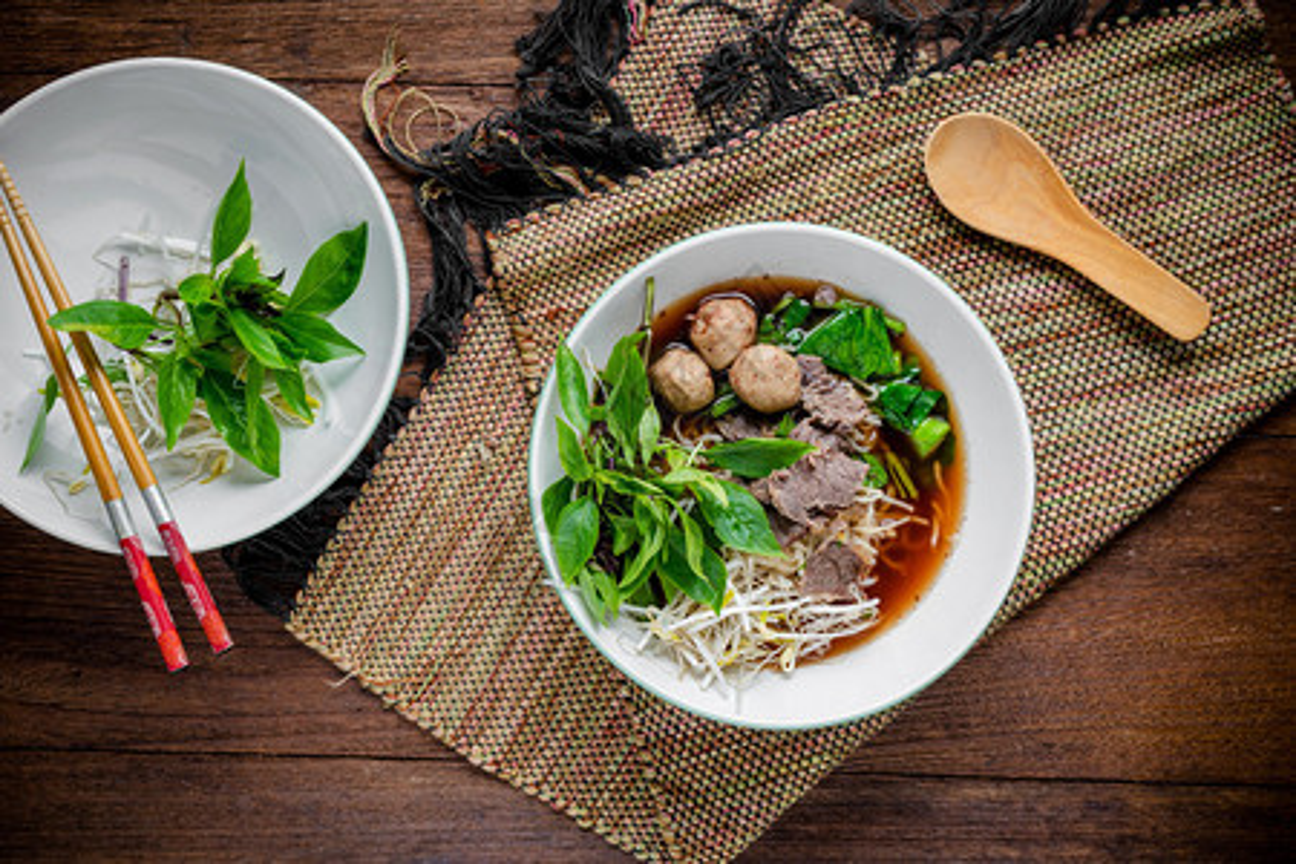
### Give the depth of the herb sprig at (x=234, y=332) relative to the camera. Measure in centimetres. Digits only.
43.4

### What's the distance to the point at (x=1095, y=344) from the camera position, in centimetres? Digits only.
48.7

### At what distance from the camera does the point at (x=260, y=156) appear, in centimetres? Digits only.
47.1

### the depth at the wooden spoon, in centimetres? Digits only.
48.0

### what depth is the sliced beef at (x=816, y=485) at
Measure in centimetres. Digits only.
45.0

